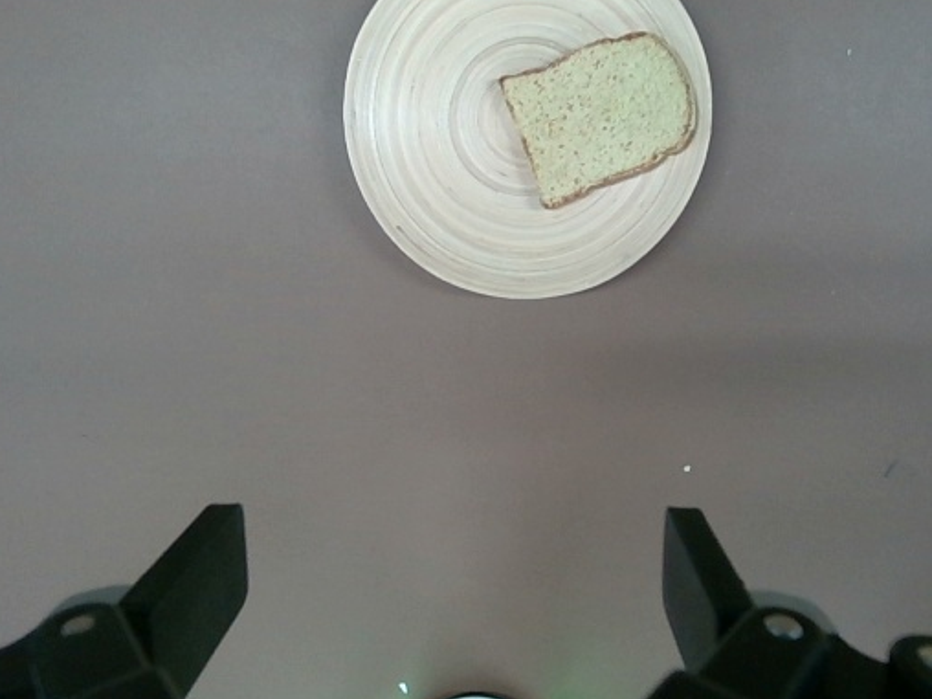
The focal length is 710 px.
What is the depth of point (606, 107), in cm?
57.7
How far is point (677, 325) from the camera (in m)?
0.647
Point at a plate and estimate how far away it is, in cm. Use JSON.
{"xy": [437, 107], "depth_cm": 61.0}
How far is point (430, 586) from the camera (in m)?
0.695
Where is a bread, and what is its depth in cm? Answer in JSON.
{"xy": [600, 118], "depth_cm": 58.0}
